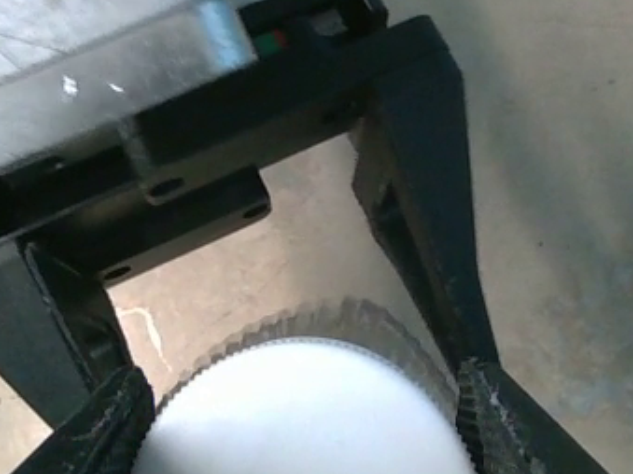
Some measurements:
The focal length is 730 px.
Which way should the camera pan to bring the metal block at x=55, y=38 to the centre of the view, left or right?
Left.
Going by the picture, should the metal block at x=55, y=38 be shifted left or right to make it more off-centre?
Left.
